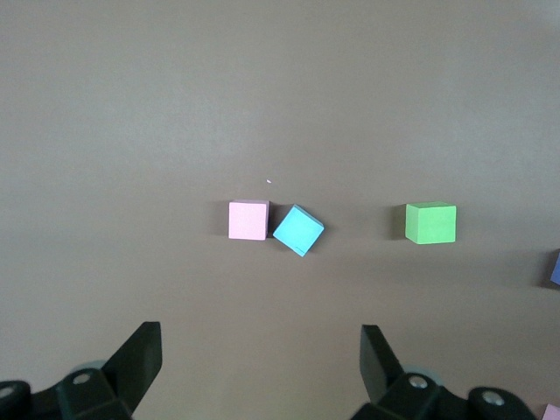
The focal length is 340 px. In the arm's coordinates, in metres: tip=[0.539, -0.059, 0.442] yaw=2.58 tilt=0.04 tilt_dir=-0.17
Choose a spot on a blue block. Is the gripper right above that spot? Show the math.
Blue block: pixel (300, 229)
Going straight down, the gripper lands at: (286, 226)
Offset right in the image ≈ 0.023 m
Offset up in the image ≈ -0.006 m
Image right, in the arm's axes = (cos(yaw), sin(yaw)) = (cos(2.58), sin(2.58)) = (-0.846, 0.533)
Image up, in the arm's axes = (-sin(yaw), cos(yaw)) = (-0.533, -0.846)
Move = offset right · image right + offset up · image up = 0.023 · (-0.846, 0.533) + (-0.006) · (-0.533, -0.846) = (-0.016, 0.017) m
New position = tip + move = (0.539, -0.059) + (-0.016, 0.017) = (0.523, -0.042) m
Distance to move = √((-0.016)² + 0.017²) = 0.023 m
Lined up (within 0.02 m)? 0.023 ≥ 0.02, so no
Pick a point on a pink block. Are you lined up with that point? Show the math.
Pink block: pixel (248, 213)
Going straight down, the gripper lands at: (286, 226)
Offset right in the image ≈ -0.061 m
Offset up in the image ≈ 0.022 m
Image right, in the arm's axes = (cos(yaw), sin(yaw)) = (cos(2.58), sin(2.58)) = (-0.846, 0.533)
Image up, in the arm's axes = (-sin(yaw), cos(yaw)) = (-0.533, -0.846)
Move = offset right · image right + offset up · image up = -0.061 · (-0.846, 0.533) + 0.022 · (-0.533, -0.846) = (0.040, -0.051) m
New position = tip + move = (0.539, -0.059) + (0.040, -0.051) = (0.579, -0.110) m
Distance to move = √(0.040² + (-0.051)²) = 0.065 m
Lined up (within 0.02 m)? 0.065 ≥ 0.02, so no
